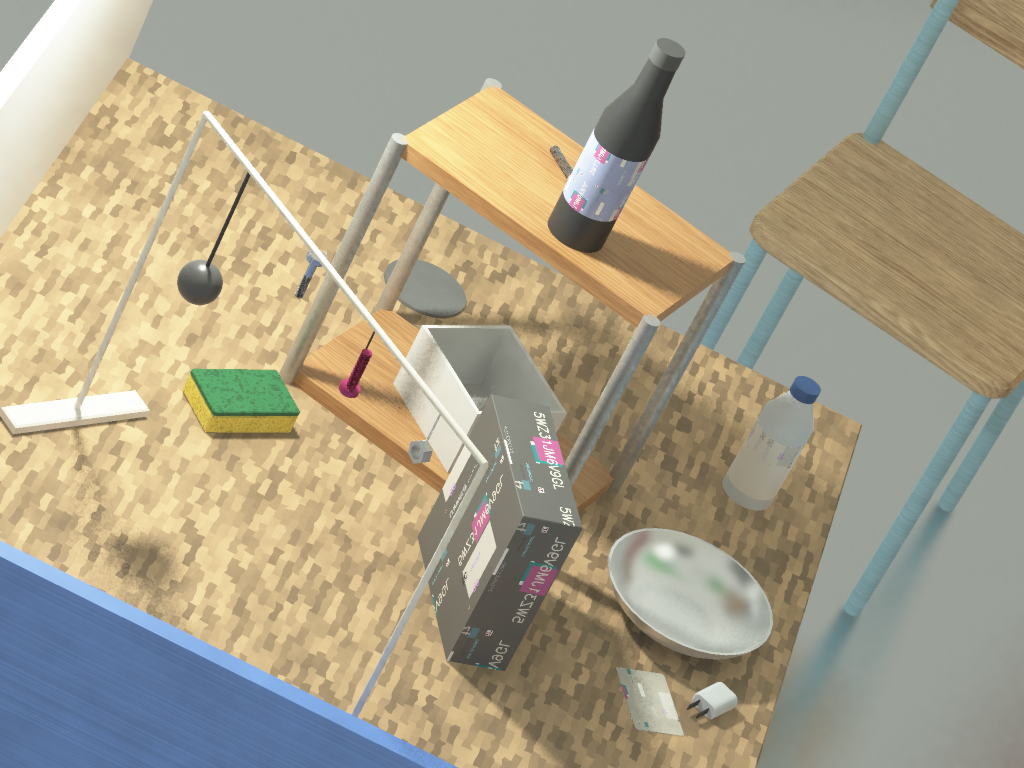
the bolt seen at <351, 383> depth estimate	12.0 ft
3D dist the bottle seen at <615, 155> to the card seen at <649, 701>	1.8 ft
camera depth of the card seen at <649, 701>	13.1 ft
the bottle seen at <615, 155> camera distance	12.8 ft
est. distance the charger seen at <714, 700> to the bolt seen at <351, 383>	1.9 ft
range to the charger seen at <714, 700>	13.2 ft
